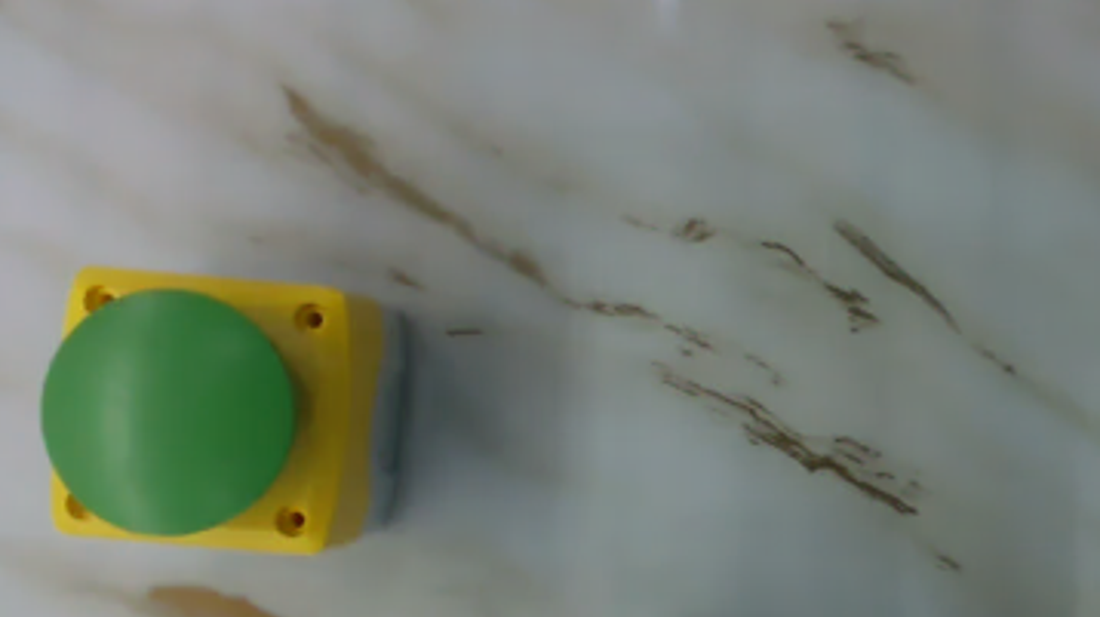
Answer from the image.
Which side should I shove the yellow box at (324, 326) from, left or right, so it slides out of the frame across the more distant side edge? Answer in JSON.

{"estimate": "left"}

Someone facing the camera is told to glance toward the yellow box at (324, 326). With 12 o'clock straight ahead, should they glance nearer 3 o'clock or 9 o'clock? Answer in JSON.

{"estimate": "3 o'clock"}

If this photo were flipped top-to-bottom, on which side of centre would the green dome button at (167, 400) be: left or right? Answer in JSON.

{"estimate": "left"}

